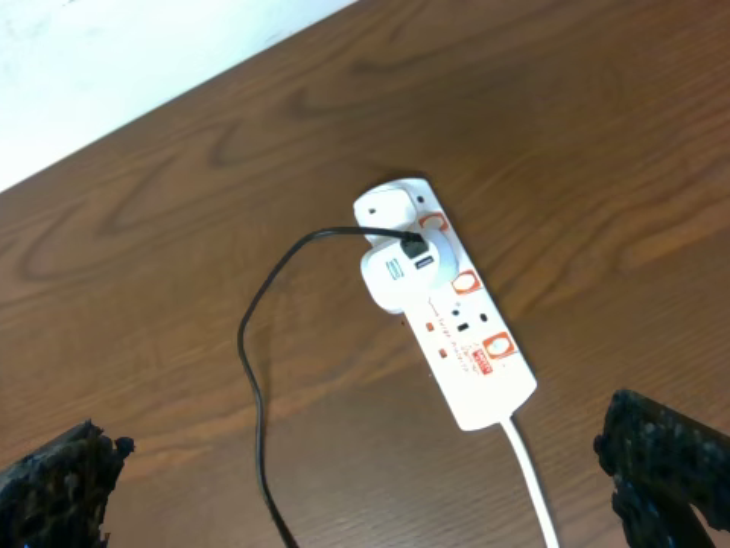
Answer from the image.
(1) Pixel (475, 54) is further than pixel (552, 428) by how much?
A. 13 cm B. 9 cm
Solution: B
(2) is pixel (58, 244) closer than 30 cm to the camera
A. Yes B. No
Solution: B
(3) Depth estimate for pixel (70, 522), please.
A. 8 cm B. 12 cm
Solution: A
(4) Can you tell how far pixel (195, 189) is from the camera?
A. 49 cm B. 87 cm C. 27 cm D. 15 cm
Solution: A
